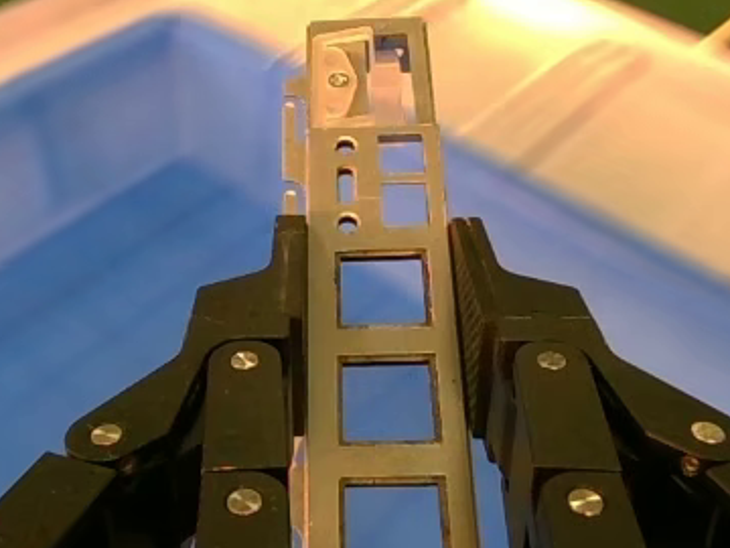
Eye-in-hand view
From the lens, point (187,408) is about 0.116 m away.
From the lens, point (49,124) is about 0.346 m away.
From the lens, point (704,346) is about 0.294 m away.
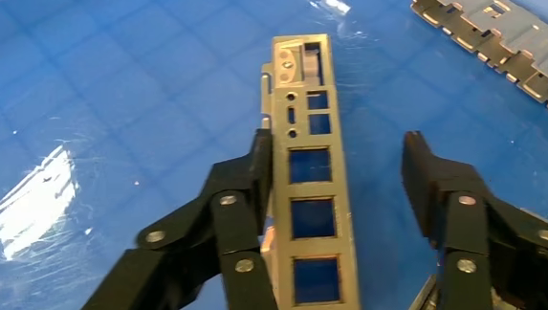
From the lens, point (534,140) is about 0.178 m away.
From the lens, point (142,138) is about 0.194 m away.
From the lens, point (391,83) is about 0.200 m away.
